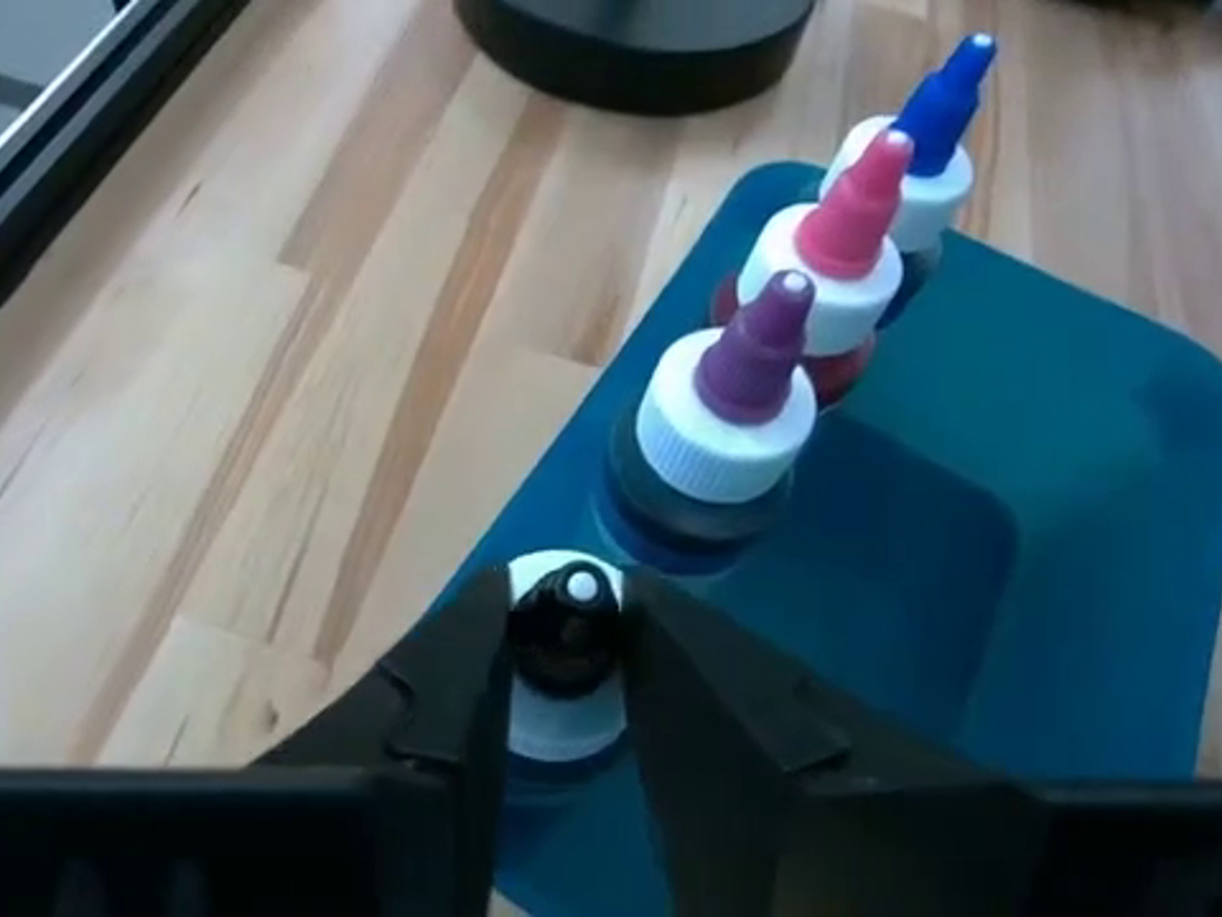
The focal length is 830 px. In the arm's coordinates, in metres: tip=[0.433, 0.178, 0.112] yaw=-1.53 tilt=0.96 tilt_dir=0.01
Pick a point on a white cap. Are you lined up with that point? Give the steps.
White cap: pixel (719, 459)
Where the gripper would land if lowered vertically: (578, 610)
Gap right in the picture ≈ 0.025 m
Gap up in the picture ≈ 0.031 m
Picture right, in the arm's axes = (cos(yaw), sin(yaw)) = (cos(-1.53), sin(-1.53)) = (0.041, -0.999)
Picture up, in the arm's axes = (-sin(yaw), cos(yaw)) = (0.999, 0.041)
Move = gap right × picture right + gap up × picture up = 0.025 × (0.041, -0.999) + 0.031 × (0.999, 0.041) = (0.032, -0.024) m
Goal = tip + move = (0.433, 0.178) + (0.032, -0.024) = (0.465, 0.154) m
Distance to move = √(0.032² + (-0.024)²) = 0.040 m
Lined up (within 0.02 m)? 0.040 ≥ 0.02, so no
